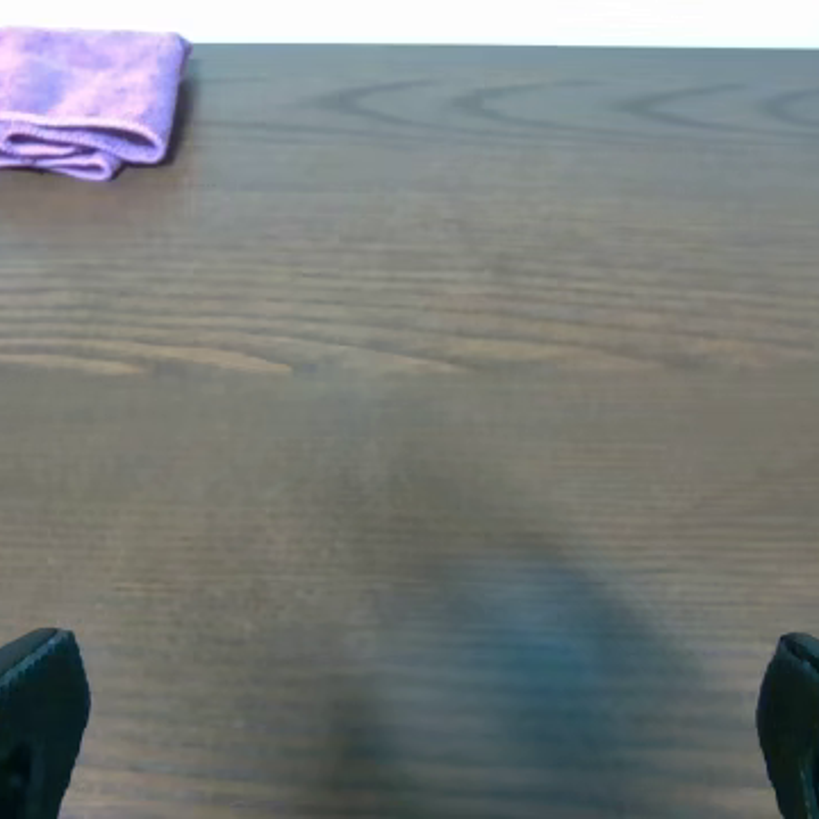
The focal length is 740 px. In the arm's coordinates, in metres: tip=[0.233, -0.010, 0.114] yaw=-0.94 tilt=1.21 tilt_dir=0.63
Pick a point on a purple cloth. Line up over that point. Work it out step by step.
Purple cloth: at (55, 105)
Where the gripper would land: below the picture
Gap right in the picture ≈ -0.201 m
Gap up in the picture ≈ 0.354 m
Picture right, in the arm's axes = (cos(yaw), sin(yaw)) = (cos(-0.94), sin(-0.94)) = (0.590, -0.808)
Picture up, in the arm's axes = (-sin(yaw), cos(yaw)) = (0.808, 0.590)
Move = gap right * picture right + gap up * picture up = -0.201 * (0.590, -0.808) + 0.354 * (0.808, 0.590) = (0.167, 0.371) m
Goal = tip + move = (0.233, -0.010) + (0.167, 0.371) = (0.400, 0.361) m
Length of the move = sqrt(0.167^2 + 0.371^2) = 0.407 m
Already lined up (within 0.02 m)? 0.407 >= 0.02, so no
